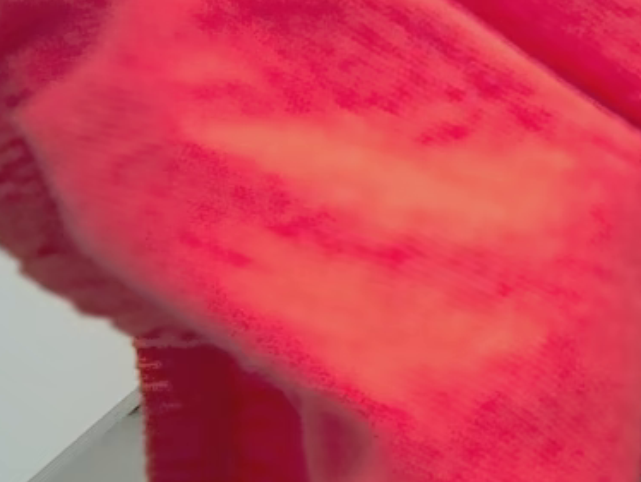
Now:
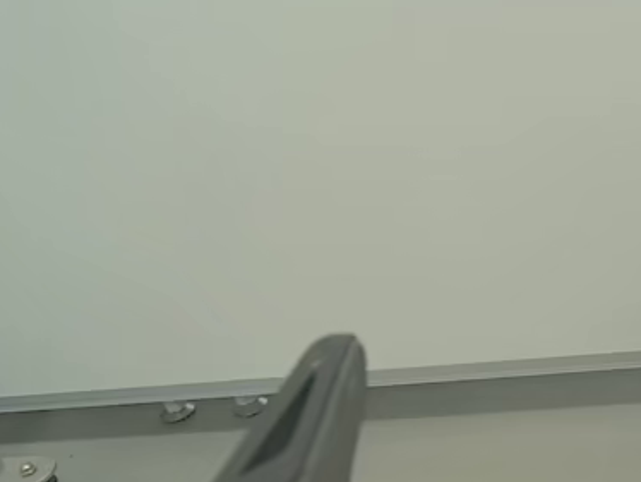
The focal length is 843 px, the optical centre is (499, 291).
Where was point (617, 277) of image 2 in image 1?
out of view
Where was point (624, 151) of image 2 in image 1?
out of view
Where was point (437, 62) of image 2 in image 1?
out of view
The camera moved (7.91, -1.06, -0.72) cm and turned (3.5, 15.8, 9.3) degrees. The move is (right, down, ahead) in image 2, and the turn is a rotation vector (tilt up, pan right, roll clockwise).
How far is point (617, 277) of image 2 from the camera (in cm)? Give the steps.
Match in image 1: out of view, so can't triangulate
Depth: about 77.2 cm
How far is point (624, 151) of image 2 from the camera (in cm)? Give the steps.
Match in image 1: out of view, so can't triangulate
Depth: about 71.2 cm
